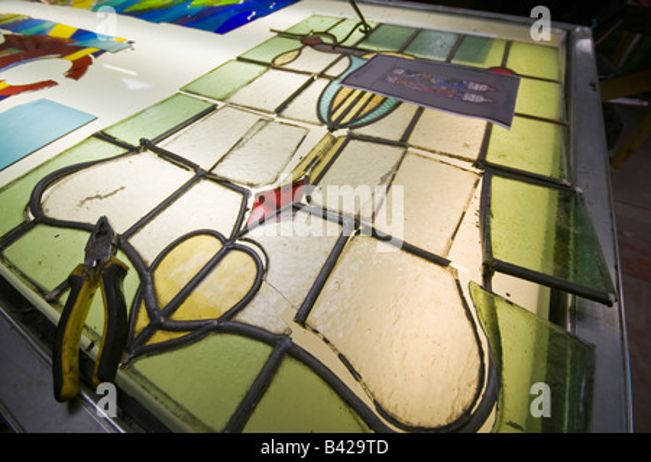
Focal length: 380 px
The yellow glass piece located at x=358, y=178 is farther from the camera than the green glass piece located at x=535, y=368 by 142 mm.
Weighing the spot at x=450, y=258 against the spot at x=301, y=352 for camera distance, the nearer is the spot at x=301, y=352.
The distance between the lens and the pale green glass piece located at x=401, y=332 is 312 mm.
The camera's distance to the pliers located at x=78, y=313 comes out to 307 mm.
